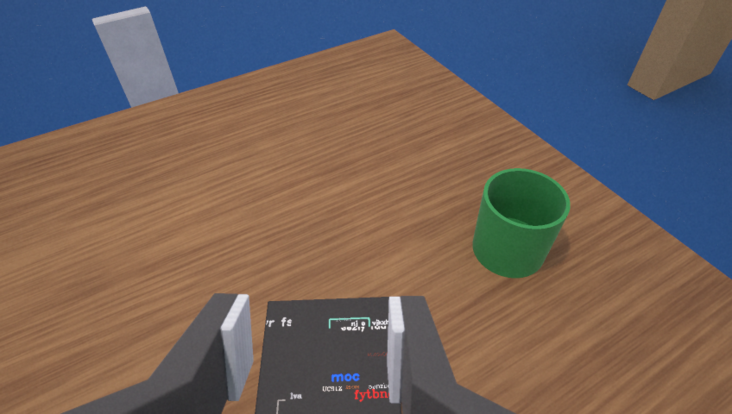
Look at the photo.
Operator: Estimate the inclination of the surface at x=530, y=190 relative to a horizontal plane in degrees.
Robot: about 89 deg
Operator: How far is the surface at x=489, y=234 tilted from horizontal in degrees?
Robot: about 89 deg
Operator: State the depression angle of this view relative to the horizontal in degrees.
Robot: about 47 deg
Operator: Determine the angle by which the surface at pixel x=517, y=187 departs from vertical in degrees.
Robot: about 1 deg
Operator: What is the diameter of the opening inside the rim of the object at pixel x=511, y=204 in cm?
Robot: about 4.9 cm
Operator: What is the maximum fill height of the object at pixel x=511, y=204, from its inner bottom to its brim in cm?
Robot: about 4.6 cm
